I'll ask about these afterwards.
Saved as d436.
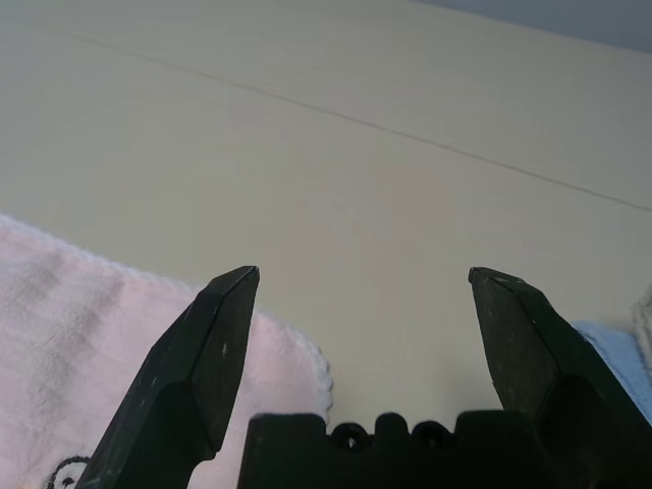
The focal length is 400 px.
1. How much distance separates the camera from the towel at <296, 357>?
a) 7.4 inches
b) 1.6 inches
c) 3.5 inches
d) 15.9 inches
a
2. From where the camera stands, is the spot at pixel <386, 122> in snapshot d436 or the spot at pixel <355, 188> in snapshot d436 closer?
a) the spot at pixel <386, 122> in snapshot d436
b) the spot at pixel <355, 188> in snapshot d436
b
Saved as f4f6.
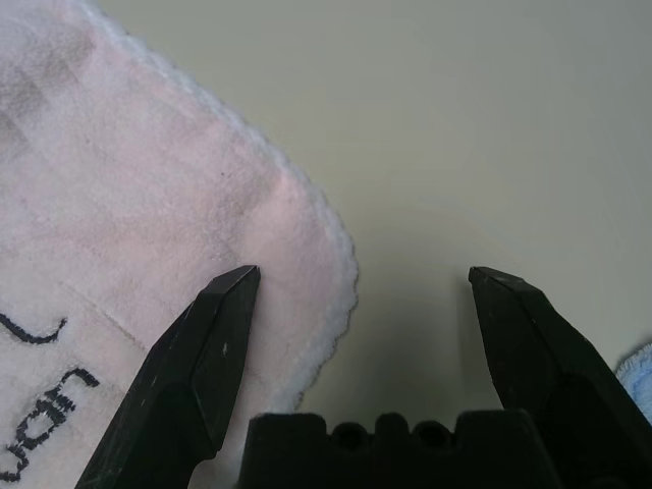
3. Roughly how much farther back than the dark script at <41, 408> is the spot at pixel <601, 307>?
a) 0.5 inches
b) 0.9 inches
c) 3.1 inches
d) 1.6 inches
d
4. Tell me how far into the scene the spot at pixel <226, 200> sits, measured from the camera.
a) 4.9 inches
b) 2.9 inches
a
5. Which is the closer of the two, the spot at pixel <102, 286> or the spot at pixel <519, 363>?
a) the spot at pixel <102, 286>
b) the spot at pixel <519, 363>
b
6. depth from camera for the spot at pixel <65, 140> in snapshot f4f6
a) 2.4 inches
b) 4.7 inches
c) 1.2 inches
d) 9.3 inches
b
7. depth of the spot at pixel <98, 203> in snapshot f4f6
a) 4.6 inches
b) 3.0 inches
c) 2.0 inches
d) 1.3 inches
a
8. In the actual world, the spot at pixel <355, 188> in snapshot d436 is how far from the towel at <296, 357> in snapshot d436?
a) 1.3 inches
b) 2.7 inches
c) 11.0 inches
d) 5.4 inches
d
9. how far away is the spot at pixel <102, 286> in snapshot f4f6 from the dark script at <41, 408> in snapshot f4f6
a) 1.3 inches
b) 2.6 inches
a
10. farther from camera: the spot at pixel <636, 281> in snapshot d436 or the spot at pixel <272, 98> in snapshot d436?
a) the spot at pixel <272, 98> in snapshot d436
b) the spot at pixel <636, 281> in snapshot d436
a
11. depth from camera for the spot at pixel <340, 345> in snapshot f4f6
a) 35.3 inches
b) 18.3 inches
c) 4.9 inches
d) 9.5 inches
c
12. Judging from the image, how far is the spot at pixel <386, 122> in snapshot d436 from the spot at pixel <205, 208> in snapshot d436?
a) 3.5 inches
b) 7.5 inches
b
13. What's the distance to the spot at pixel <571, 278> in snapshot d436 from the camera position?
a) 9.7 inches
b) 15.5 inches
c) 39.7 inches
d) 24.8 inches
a
